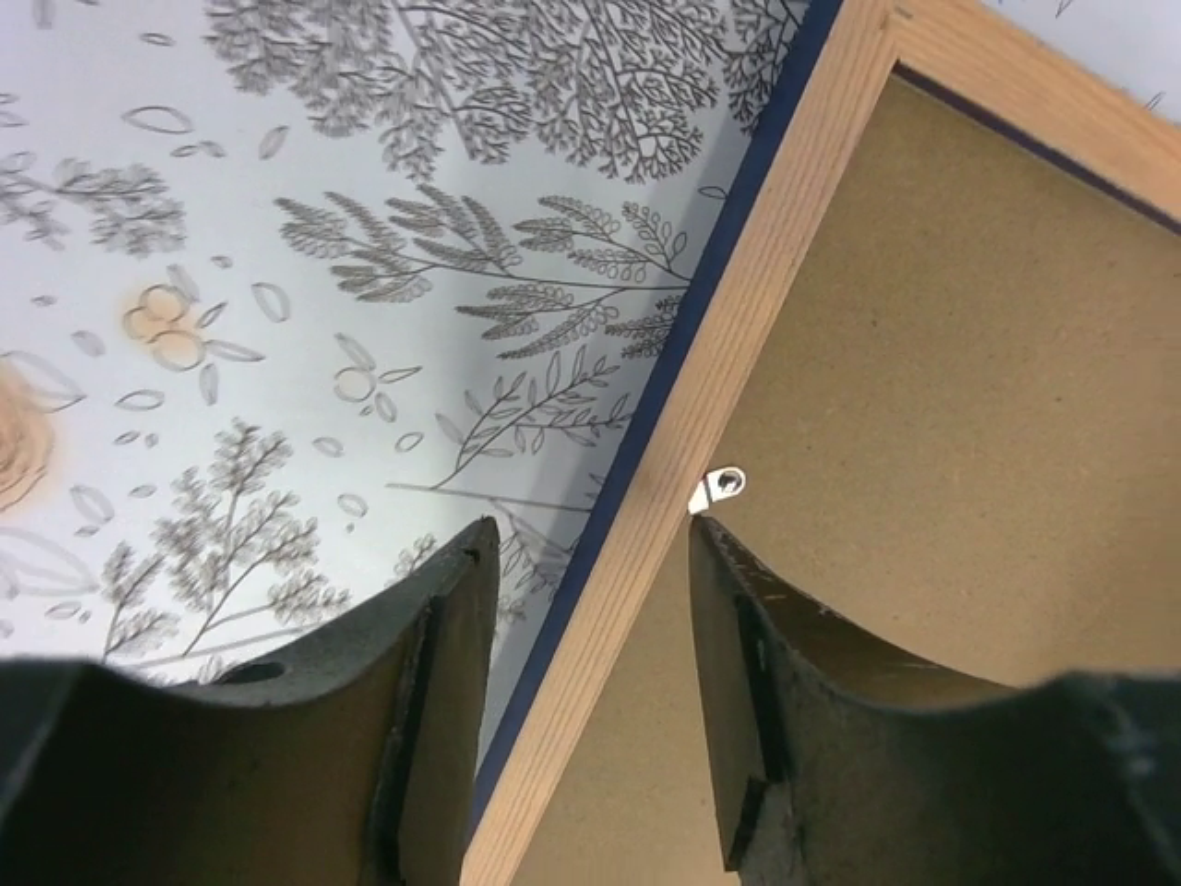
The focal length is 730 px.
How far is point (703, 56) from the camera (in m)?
0.150
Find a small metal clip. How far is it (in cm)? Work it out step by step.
Pixel: (720, 484)
Endpoints: (690, 498), (744, 473)
Span in pixels = sqrt((744 - 690)**2 + (498 - 473)**2) = 60 px
True span ~ 1.5 cm
Distance from the camera = focal length * true span / span in pixels = 730 * 1.5 / 60 = 18.2 cm
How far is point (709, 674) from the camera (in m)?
0.122
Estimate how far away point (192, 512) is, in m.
0.165
